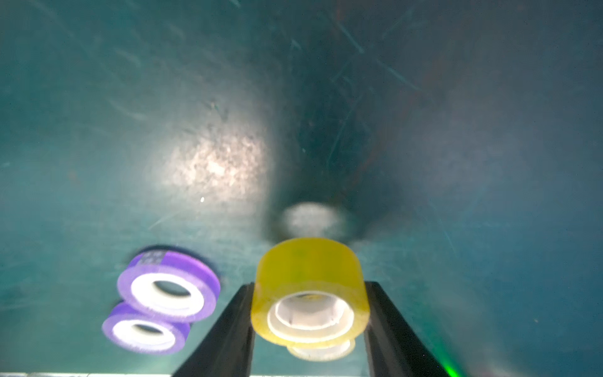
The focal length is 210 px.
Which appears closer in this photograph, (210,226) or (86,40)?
(86,40)

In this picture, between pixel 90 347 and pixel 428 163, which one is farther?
pixel 90 347

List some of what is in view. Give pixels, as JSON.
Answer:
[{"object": "yellowish clear tape", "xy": [310, 271]}]

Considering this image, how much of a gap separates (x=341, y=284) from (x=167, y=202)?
0.277ft

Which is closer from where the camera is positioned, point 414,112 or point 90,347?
point 414,112

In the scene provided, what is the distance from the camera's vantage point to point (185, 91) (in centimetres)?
7.5

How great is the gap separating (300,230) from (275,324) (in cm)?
3.9

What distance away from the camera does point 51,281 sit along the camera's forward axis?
127 mm

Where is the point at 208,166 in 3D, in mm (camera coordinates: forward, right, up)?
(90, -39, 6)

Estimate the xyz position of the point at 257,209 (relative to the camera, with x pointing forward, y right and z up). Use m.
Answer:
(0.101, -0.020, -0.012)

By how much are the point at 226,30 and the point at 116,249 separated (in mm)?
119

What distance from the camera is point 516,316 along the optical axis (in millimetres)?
146

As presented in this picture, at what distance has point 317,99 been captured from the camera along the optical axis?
0.251 feet

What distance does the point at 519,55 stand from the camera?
7.0 centimetres

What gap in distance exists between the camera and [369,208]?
10.0 cm

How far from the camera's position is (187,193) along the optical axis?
0.316 feet

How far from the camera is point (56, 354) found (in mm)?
174

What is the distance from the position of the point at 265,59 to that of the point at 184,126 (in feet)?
0.13
